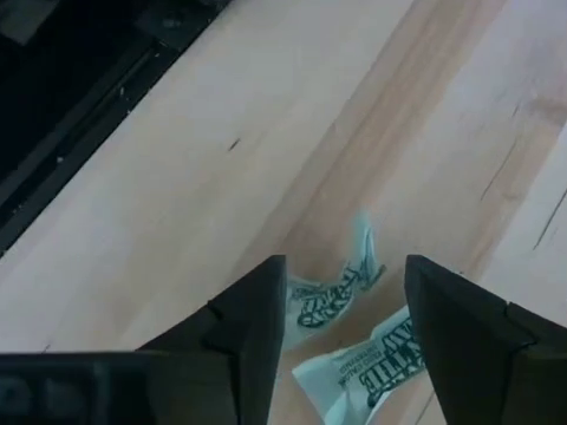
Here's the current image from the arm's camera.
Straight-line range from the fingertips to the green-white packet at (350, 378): 32 millimetres.
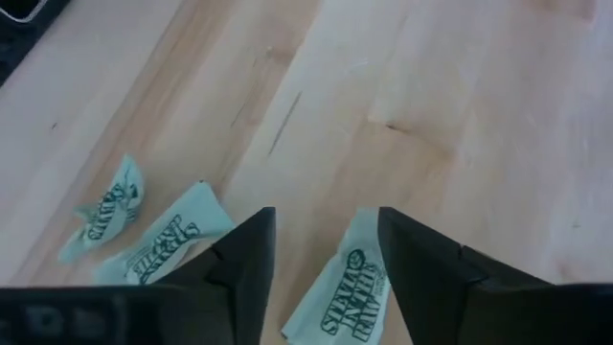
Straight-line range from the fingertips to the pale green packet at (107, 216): 94 millimetres.
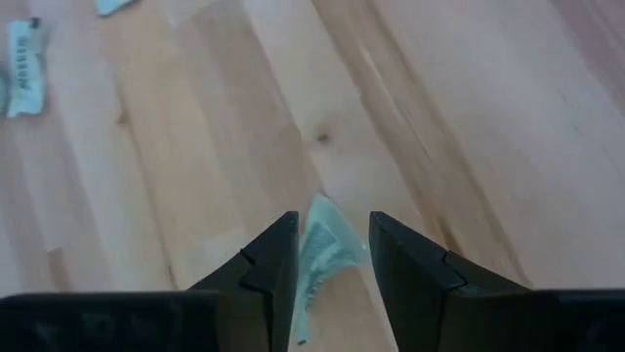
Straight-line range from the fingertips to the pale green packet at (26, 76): 222 millimetres.
